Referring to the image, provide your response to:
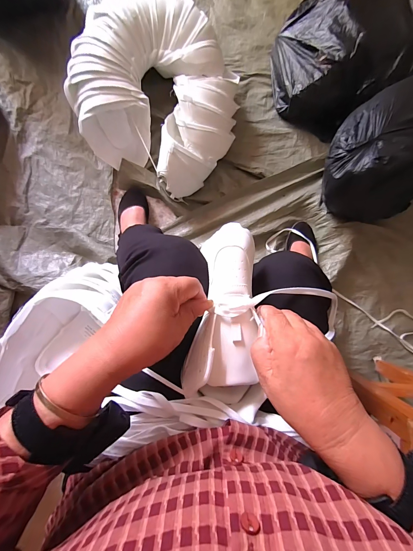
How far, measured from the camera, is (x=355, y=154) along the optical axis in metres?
0.63

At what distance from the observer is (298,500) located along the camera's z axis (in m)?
0.20

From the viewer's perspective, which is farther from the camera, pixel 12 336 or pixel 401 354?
pixel 401 354

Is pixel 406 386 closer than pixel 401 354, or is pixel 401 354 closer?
pixel 406 386

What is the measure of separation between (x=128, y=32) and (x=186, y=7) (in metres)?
0.18

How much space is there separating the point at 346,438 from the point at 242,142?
83.5cm

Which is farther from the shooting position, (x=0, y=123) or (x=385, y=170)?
(x=0, y=123)

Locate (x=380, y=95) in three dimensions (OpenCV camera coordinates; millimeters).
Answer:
(451, -467, 672)

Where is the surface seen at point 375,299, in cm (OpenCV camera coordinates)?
(54.9, 7.5, 84.9)

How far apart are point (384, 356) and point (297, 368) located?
0.81 meters

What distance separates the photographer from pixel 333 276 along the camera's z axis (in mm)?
787

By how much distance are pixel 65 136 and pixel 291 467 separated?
3.304 ft

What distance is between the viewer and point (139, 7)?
2.224ft

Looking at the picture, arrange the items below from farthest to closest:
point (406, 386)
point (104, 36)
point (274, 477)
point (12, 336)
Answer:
1. point (104, 36)
2. point (406, 386)
3. point (12, 336)
4. point (274, 477)

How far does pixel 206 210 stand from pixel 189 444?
26.40 inches

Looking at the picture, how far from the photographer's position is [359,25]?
2.245 ft

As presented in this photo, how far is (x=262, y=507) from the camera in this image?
18.7 centimetres

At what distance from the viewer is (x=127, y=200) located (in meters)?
0.79

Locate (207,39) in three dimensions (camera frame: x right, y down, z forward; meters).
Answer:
(0.002, -0.666, 0.728)

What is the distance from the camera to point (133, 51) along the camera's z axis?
0.70 meters

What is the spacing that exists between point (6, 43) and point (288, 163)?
3.260 feet

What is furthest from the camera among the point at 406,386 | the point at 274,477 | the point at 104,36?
the point at 104,36

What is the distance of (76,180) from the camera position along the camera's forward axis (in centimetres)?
81.3
